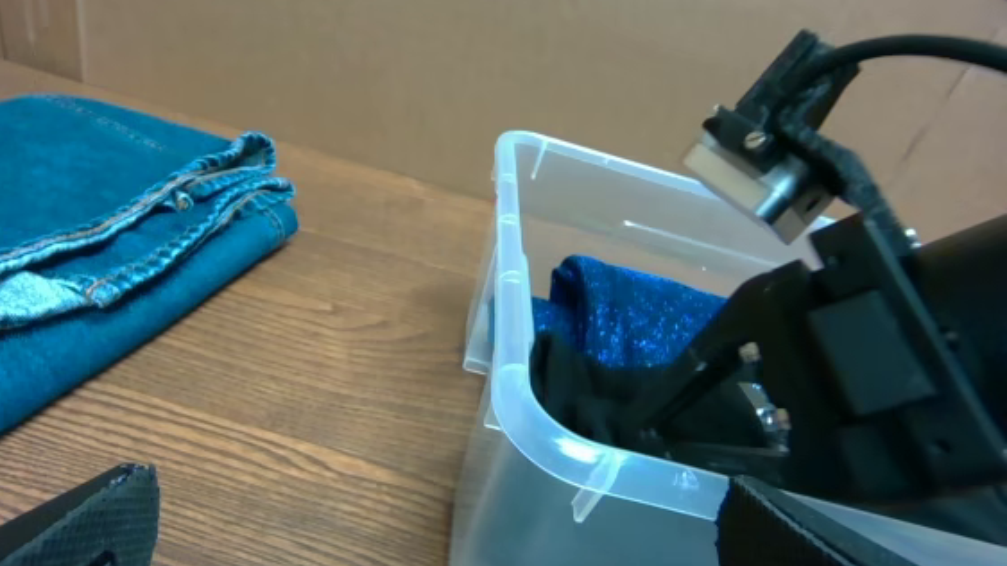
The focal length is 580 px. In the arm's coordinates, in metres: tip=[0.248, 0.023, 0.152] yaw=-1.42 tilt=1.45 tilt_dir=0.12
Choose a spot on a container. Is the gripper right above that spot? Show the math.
Container: pixel (583, 514)
Where the gripper would land: below the image
Offset right in the image: about 0.057 m
Offset up in the image: about 0.041 m
Image right, in the arm's axes = (cos(yaw), sin(yaw)) = (cos(-1.42), sin(-1.42)) = (0.150, -0.989)
Image up, in the arm's axes = (-sin(yaw), cos(yaw)) = (0.989, 0.150)
Move = offset right * image right + offset up * image up = 0.057 * (0.150, -0.989) + 0.041 * (0.989, 0.150) = (0.049, -0.050) m
Target = tip + move = (0.248, 0.023) + (0.049, -0.050) = (0.297, -0.027) m
Distance to move = sqrt(0.049^2 + (-0.050)^2) = 0.070 m
Lined up (within 0.02 m)? 0.070 >= 0.02, so no
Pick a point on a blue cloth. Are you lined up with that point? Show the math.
Blue cloth: pixel (65, 214)
Where the gripper would land: below the image
Offset right in the image: about -0.194 m
Offset up in the image: about 0.248 m
Image right, in the arm's axes = (cos(yaw), sin(yaw)) = (cos(-1.42), sin(-1.42)) = (0.150, -0.989)
Image up, in the arm's axes = (-sin(yaw), cos(yaw)) = (0.989, 0.150)
Move = offset right * image right + offset up * image up = -0.194 * (0.150, -0.989) + 0.248 * (0.989, 0.150) = (0.216, 0.229) m
Target = tip + move = (0.248, 0.023) + (0.216, 0.229) = (0.464, 0.252) m
Distance to move = sqrt(0.216^2 + 0.229^2) = 0.315 m
Lined up (within 0.02 m)? 0.315 >= 0.02, so no
